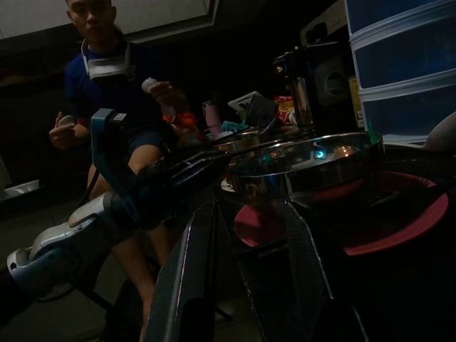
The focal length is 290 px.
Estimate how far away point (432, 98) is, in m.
0.47
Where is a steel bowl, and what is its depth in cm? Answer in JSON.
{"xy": [330, 167], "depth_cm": 24.8}
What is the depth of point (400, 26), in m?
0.47
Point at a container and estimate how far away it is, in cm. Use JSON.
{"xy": [396, 42], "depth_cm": 50.2}
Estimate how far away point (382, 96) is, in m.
0.51
